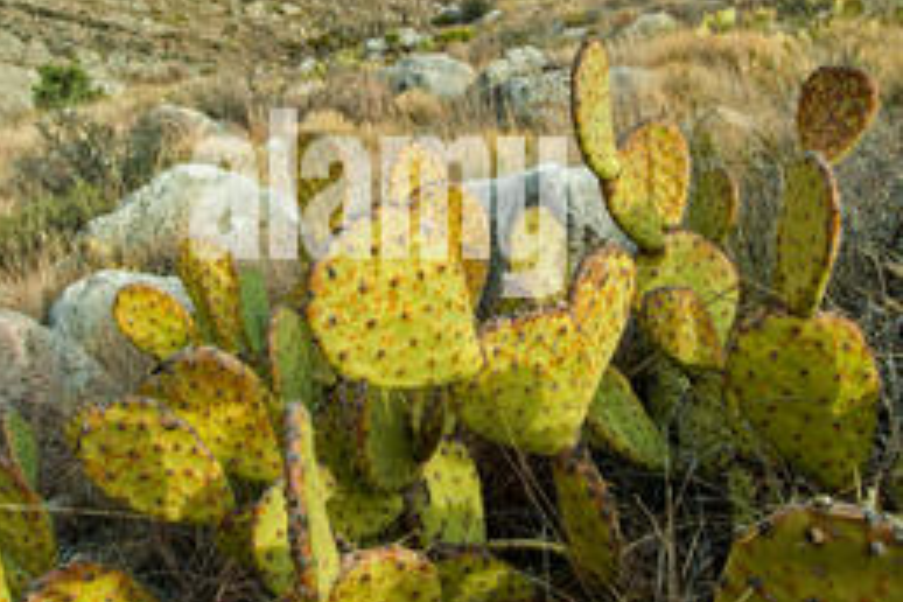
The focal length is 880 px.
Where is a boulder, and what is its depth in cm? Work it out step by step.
Location: (99, 320)
Opposite edges: (68, 288), (152, 362)
Apparent size = √((152 - 68)² + (362 - 288)²) = 112 px
Actual size ≈ 30.9 cm
Depth = focal length × actual size / apparent size = 880 × 30.9 / 112 = 242.8 cm
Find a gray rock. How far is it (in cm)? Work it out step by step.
Location: (194, 211)
Opposite edges: (89, 232), (292, 197)
Apparent size = √((292 - 89)² + (232 - 197)²) = 206 px
Actual size ≈ 72.9 cm
Depth = focal length × actual size / apparent size = 880 × 72.9 / 206 = 311.4 cm
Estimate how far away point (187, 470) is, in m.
1.296
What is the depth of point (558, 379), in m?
1.235
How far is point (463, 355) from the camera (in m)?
1.221
